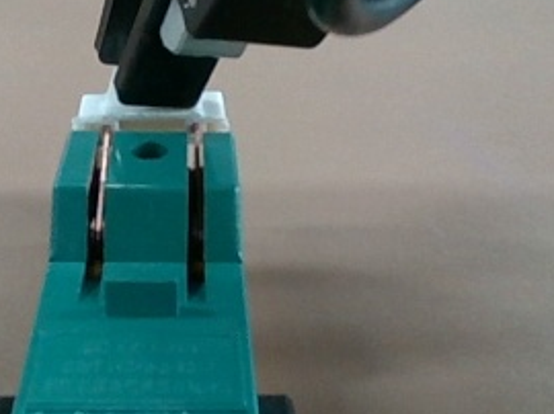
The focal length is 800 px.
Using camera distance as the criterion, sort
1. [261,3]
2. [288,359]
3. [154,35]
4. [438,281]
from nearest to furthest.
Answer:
[261,3] → [154,35] → [288,359] → [438,281]

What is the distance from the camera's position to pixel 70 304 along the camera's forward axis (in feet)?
0.505

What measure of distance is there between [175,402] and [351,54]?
25.8cm

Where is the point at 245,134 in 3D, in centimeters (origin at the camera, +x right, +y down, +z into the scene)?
(-1.2, -2.7, 29.3)

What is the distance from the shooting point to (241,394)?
139 mm

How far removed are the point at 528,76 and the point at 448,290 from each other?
0.169 m

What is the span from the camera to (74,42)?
0.358 meters

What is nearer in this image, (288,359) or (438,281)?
(288,359)

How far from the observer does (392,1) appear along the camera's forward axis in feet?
0.401

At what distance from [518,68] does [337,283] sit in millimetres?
191

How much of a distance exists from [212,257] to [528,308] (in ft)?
0.321

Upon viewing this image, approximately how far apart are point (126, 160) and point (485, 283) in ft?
0.363

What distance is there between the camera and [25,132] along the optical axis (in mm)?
281

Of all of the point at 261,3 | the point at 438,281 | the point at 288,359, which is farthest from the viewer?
the point at 438,281

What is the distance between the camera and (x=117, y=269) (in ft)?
0.519

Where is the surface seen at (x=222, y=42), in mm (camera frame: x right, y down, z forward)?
(-11, -32, 152)

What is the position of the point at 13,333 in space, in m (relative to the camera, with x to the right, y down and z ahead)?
(-0.065, 0.031, 0.194)

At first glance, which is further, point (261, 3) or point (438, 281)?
point (438, 281)

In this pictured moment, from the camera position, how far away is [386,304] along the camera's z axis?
21.7 centimetres

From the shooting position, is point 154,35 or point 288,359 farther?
point 288,359

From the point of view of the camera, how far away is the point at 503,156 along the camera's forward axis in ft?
0.962

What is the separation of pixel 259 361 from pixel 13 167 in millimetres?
118

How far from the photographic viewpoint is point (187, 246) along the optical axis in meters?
0.168
